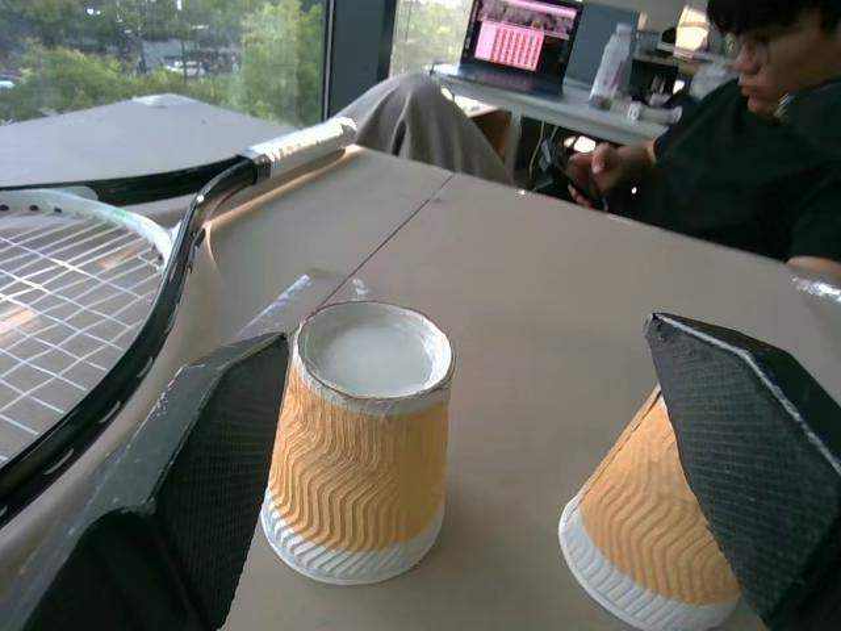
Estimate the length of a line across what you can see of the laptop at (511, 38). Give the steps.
True size ≈ 28.8 cm
Edges: (468, 29), (571, 52)
Apparent size = √((571 - 468)² + (52 - 29)²) = 106 px
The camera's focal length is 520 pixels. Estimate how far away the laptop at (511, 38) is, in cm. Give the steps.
Depth = focal length · true size / apparent size = 520 · 28.8 / 106 = 141.3 cm
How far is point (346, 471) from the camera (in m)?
0.165
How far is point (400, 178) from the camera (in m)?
0.554
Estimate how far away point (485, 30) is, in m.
1.416
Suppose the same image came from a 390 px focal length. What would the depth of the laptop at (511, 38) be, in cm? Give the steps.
Depth = focal length · true size / apparent size = 390 · 28.8 / 106 = 106.0 cm
